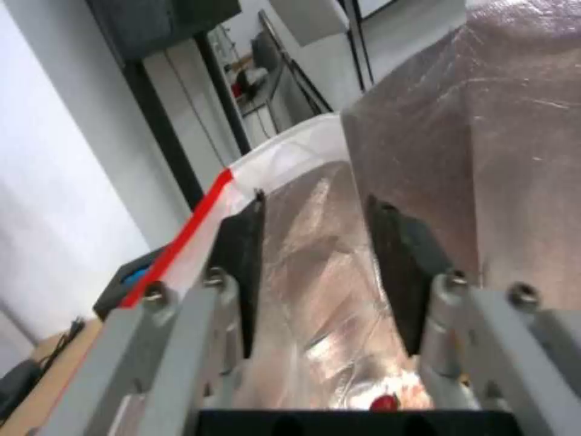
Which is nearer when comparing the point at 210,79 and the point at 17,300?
the point at 17,300

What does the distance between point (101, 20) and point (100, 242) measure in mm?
393

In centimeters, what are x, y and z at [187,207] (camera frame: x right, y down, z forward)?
(-33.0, -2.1, 93.3)

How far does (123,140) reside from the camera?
739 mm

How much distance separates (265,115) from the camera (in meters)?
1.800

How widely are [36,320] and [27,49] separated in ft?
2.096

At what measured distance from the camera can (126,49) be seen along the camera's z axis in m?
0.639

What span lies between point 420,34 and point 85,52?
8.972 ft

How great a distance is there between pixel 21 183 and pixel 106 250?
0.210 metres

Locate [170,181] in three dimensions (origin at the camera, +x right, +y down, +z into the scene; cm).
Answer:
(-36.2, -7.8, 88.4)

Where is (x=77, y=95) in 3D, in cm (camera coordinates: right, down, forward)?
(-46.8, -19.8, 63.8)

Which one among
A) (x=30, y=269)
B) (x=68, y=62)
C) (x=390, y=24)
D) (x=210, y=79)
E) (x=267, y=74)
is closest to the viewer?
(x=68, y=62)

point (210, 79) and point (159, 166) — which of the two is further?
point (210, 79)

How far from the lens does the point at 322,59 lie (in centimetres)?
271.0

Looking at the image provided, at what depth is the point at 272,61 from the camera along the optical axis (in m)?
2.217

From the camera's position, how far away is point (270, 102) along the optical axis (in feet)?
6.094

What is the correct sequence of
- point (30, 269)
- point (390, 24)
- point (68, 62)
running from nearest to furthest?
point (68, 62) → point (30, 269) → point (390, 24)

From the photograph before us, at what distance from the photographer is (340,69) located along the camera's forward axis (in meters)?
2.734

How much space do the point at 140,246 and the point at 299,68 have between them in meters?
1.872

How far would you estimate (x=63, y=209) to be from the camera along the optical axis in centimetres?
70.9

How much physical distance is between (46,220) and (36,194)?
55 millimetres

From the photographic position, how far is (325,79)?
2771 millimetres

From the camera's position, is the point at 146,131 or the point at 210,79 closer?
the point at 146,131
